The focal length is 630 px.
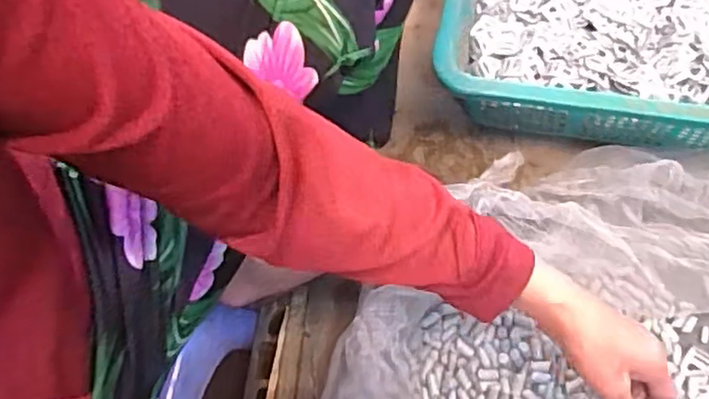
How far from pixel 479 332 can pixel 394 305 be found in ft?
0.362

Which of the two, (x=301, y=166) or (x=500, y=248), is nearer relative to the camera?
(x=301, y=166)

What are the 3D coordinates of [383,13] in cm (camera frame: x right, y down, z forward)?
(2.0, -11.8, 39.9)

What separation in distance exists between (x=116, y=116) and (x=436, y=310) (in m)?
0.405

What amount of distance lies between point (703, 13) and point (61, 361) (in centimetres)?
65.2

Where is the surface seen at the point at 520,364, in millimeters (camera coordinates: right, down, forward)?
(145, 143, 538)

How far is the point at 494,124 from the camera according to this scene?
0.660m

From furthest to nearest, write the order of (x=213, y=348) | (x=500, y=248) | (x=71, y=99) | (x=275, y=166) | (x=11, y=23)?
(x=213, y=348) > (x=500, y=248) > (x=275, y=166) > (x=71, y=99) > (x=11, y=23)

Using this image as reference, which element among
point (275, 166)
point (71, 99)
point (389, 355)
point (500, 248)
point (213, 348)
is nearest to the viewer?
point (71, 99)

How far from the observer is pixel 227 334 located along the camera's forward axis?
2.108ft

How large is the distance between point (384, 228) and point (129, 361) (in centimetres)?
19.2

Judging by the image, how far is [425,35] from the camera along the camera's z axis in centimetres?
73.1

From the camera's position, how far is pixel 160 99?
26.7cm

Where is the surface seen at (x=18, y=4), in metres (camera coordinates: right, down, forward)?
(-0.100, -0.061, 0.214)

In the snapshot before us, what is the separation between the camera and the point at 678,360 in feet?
1.791

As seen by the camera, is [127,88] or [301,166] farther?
[301,166]

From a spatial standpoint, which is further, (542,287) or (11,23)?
(542,287)

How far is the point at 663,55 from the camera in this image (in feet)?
1.946

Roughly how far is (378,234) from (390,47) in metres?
0.142

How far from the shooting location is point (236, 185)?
13.05 inches

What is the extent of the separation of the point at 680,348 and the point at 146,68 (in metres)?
0.514

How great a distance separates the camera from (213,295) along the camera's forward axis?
511 millimetres

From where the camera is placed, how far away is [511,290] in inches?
15.66
